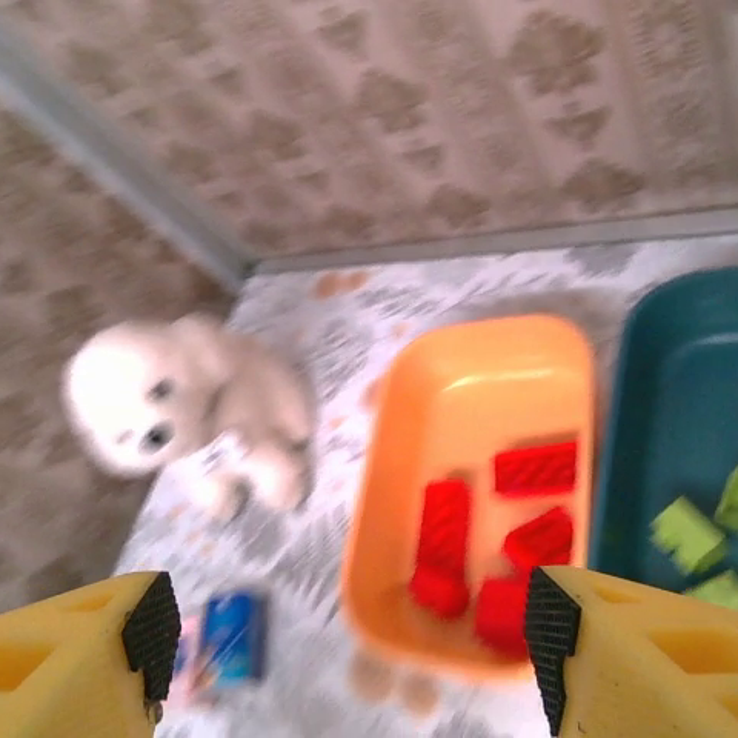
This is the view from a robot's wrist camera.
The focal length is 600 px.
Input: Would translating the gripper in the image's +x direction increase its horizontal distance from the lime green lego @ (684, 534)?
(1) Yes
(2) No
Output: (2) No
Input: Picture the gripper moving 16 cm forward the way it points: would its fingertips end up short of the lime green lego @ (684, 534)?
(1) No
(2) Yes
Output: (2) Yes
